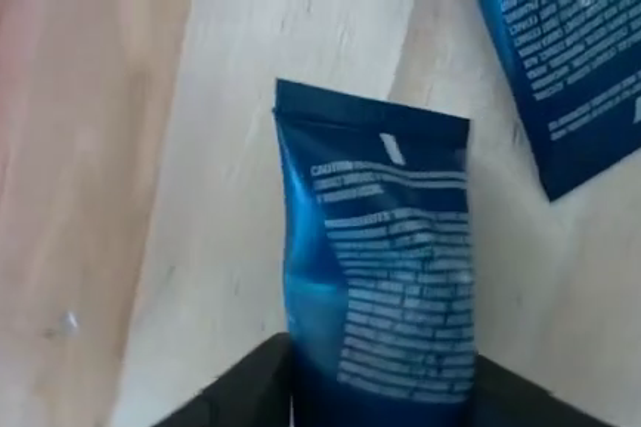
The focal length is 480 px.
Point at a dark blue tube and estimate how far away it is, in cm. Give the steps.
Location: (380, 296)
Edges: (286, 307), (471, 302)
Size in the image = √((471 - 286)² + (307 - 302)²) = 185 px
Real size ≈ 3.0 cm
Depth = focal length × real size / size in the image = 480 × 3.0 / 185 = 7.8 cm
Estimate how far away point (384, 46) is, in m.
0.09
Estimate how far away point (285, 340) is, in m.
0.10
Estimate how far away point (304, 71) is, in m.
0.09
